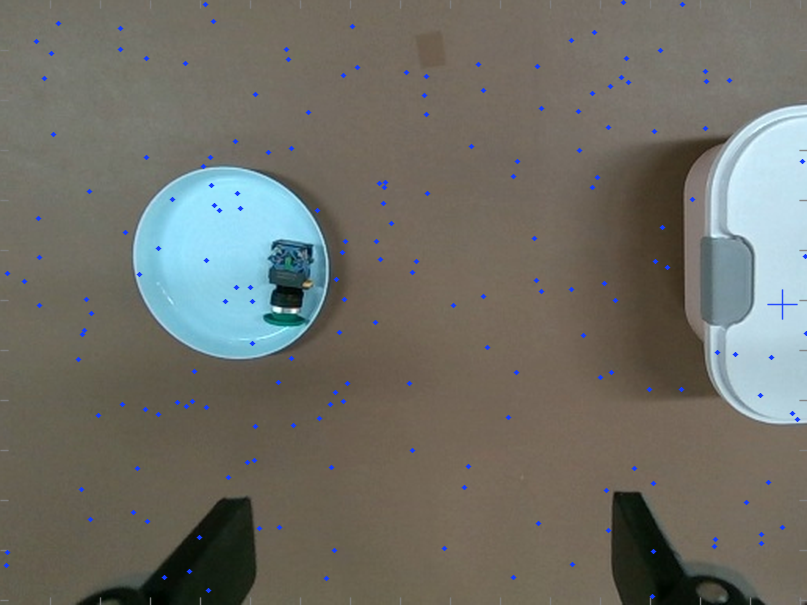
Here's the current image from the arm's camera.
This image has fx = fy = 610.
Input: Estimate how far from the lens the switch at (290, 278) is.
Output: About 56 centimetres
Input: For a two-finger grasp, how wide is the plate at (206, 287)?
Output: About 19 centimetres
